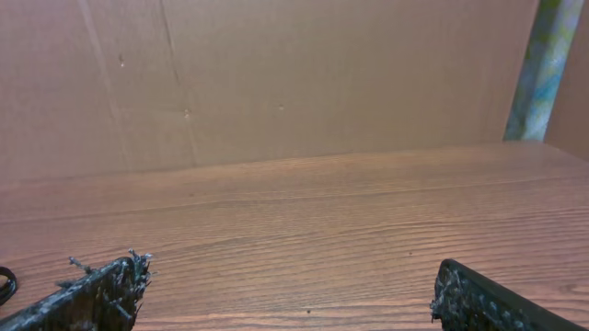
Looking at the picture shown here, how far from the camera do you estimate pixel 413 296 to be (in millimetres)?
305

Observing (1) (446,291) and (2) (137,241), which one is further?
(2) (137,241)

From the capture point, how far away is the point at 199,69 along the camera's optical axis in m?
0.570

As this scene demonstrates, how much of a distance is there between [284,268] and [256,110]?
34.7 centimetres

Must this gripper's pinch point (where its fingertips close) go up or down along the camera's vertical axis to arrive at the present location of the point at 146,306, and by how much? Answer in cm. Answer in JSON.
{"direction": "down", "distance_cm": 11.9}

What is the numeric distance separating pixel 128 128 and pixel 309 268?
19.10 inches

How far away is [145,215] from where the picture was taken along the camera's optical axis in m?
0.483

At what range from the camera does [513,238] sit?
36.9 cm

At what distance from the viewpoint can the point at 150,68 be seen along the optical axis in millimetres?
566

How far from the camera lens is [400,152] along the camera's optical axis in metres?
0.634

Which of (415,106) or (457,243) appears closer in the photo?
(457,243)

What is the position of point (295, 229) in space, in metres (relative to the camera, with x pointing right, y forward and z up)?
(0.005, 0.420, -0.092)

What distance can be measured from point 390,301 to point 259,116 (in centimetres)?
42.2

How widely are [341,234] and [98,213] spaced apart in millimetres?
408

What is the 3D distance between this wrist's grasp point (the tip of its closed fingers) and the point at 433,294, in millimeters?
273

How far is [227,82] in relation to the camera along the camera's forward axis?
0.581m

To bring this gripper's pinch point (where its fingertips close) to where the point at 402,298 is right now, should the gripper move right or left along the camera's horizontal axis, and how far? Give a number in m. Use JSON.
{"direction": "right", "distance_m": 0.113}

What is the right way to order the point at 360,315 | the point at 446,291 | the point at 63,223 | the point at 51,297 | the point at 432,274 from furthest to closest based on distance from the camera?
1. the point at 63,223
2. the point at 432,274
3. the point at 360,315
4. the point at 446,291
5. the point at 51,297

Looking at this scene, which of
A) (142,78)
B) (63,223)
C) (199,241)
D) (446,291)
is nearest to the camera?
(446,291)

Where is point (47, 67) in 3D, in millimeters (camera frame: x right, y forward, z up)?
(-464, 560, 183)

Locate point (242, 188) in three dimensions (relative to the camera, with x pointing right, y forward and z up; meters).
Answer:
(-0.089, 0.539, -0.045)

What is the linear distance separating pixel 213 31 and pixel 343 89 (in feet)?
0.881

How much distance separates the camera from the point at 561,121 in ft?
1.879

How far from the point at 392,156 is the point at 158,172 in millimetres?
493

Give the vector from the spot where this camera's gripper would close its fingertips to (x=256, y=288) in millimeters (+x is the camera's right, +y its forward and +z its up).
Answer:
(-39, 236, -103)

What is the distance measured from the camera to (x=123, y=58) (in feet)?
1.831

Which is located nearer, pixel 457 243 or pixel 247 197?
pixel 457 243
